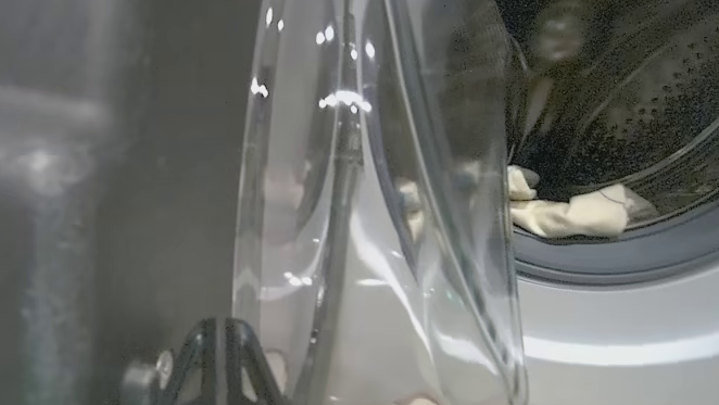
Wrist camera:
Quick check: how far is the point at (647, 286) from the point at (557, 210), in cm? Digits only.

10.6

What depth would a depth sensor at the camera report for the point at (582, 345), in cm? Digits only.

56.9

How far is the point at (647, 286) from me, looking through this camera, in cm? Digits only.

53.7

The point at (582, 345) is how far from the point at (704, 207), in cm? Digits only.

16.3

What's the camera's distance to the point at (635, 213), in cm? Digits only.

58.9

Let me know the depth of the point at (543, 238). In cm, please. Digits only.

59.8

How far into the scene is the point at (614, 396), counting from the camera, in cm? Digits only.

56.9

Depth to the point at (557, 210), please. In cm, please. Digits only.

59.5

